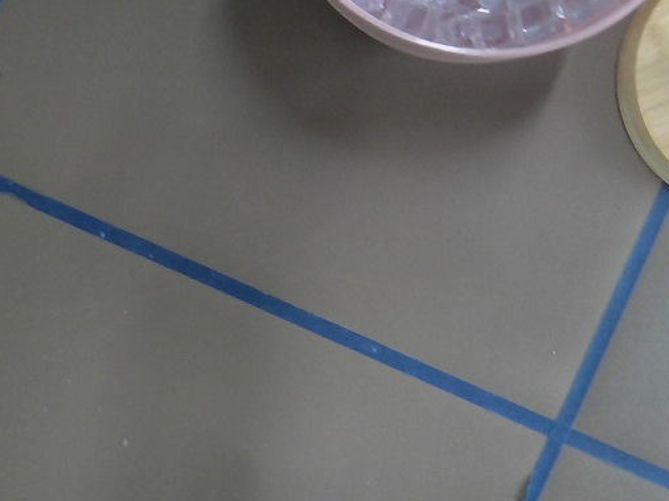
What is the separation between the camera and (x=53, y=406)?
348mm

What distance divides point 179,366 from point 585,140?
27.0 cm

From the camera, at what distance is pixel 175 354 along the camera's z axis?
0.351 meters

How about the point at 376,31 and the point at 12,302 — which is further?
the point at 12,302

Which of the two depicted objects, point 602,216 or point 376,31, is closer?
point 376,31

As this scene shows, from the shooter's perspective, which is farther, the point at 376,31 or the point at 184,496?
the point at 184,496

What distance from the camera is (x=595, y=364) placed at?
362 mm

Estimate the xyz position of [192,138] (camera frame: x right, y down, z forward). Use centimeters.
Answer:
(-8.2, -6.5, 34.9)

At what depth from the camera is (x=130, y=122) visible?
1.139 ft

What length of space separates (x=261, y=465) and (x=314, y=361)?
66 mm

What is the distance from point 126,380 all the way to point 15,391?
2.45 inches

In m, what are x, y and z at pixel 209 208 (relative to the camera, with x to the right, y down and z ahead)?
(-0.072, -0.024, 0.350)

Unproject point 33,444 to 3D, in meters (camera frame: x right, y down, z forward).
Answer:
(-0.170, 0.110, 0.348)

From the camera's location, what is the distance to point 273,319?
35.3 centimetres

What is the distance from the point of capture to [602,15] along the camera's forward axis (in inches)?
10.64

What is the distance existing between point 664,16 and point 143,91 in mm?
302

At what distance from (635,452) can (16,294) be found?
369 millimetres

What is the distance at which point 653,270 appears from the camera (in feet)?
1.190

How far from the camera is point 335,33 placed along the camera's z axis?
0.352 m

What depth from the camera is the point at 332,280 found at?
0.355 m

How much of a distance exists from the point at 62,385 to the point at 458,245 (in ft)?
0.786
